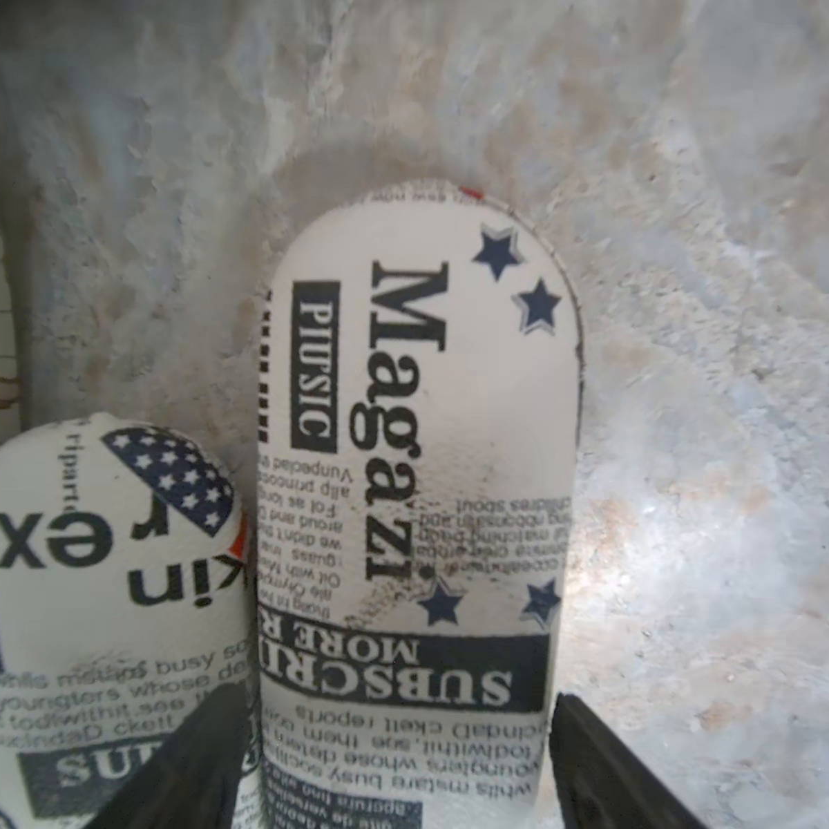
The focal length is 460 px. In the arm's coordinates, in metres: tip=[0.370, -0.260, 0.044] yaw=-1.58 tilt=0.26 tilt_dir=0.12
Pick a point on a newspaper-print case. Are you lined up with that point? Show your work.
Newspaper-print case: pixel (419, 444)
Spot straight below the gripper: (403, 697)
Offset right in the image ~ 0.004 m
Offset up in the image ~ 0.052 m
Image right, in the arm's axes = (cos(yaw), sin(yaw)) = (cos(-1.58), sin(-1.58)) = (-0.009, -1.000)
Image up, in the arm's axes = (-sin(yaw), cos(yaw)) = (1.000, -0.009)
Move = offset right * image right + offset up * image up = 0.004 * (-0.009, -1.000) + 0.052 * (1.000, -0.009) = (0.052, -0.004) m
Goal = tip + move = (0.370, -0.260) + (0.052, -0.004) = (0.422, -0.264) m
Length of the move = sqrt(0.052**2 + (-0.004)**2) = 0.052 m
Lined up (within 0.02 m)? 0.052 >= 0.02, so no
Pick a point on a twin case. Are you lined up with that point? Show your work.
Twin case: pixel (102, 573)
Spot straight below the gripper: (403, 697)
Offset right in the image ~ -0.052 m
Offset up in the image ~ 0.031 m
Image right, in the arm's axes = (cos(yaw), sin(yaw)) = (cos(-1.58), sin(-1.58)) = (-0.009, -1.000)
Image up, in the arm's axes = (-sin(yaw), cos(yaw)) = (1.000, -0.009)
Move = offset right * image right + offset up * image up = -0.052 * (-0.009, -1.000) + 0.031 * (1.000, -0.009) = (0.031, 0.052) m
Goal = tip + move = (0.370, -0.260) + (0.031, 0.052) = (0.401, -0.208) m
Length of the move = sqrt(0.031**2 + 0.052**2) = 0.061 m
Lined up (within 0.02 m)? 0.061 >= 0.02, so no
